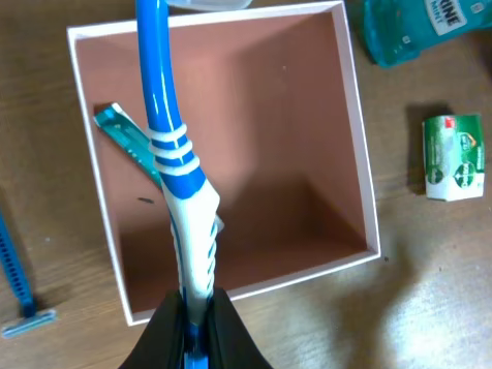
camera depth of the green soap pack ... 335 mm.
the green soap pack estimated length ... 86 mm.
